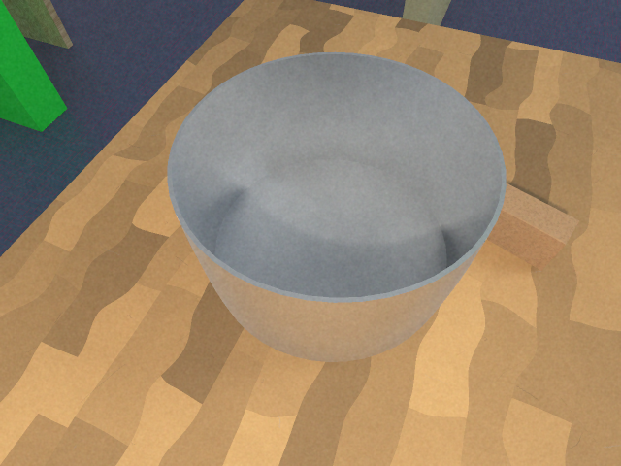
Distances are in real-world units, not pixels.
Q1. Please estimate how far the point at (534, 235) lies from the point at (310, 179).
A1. 20.7 cm

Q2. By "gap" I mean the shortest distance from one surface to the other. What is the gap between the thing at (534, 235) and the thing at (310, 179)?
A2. 1.6 cm

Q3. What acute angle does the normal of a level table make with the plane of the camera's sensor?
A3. 56 deg

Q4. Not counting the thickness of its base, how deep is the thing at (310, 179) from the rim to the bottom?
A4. 11.7 cm

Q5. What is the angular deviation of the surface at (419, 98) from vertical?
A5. 1 deg

